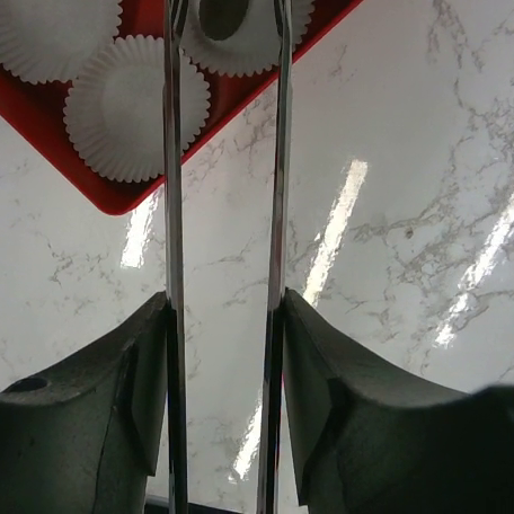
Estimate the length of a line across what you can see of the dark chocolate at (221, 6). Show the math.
True size ≈ 2.5 cm
Endpoints: (200, 6), (248, 6)
Size in the image = 248 − 200 = 48 px
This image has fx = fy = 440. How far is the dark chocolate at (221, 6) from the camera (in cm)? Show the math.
Distance = focal length × true size ÷ size in the image = 440 × 2.5 ÷ 48 = 22.9 cm
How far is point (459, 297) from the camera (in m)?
0.311
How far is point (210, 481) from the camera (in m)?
0.386
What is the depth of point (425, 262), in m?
0.300
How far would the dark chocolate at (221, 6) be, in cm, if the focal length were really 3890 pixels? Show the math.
Distance = focal length × true size ÷ size in the image = 3890 × 2.5 ÷ 48 = 202.6 cm
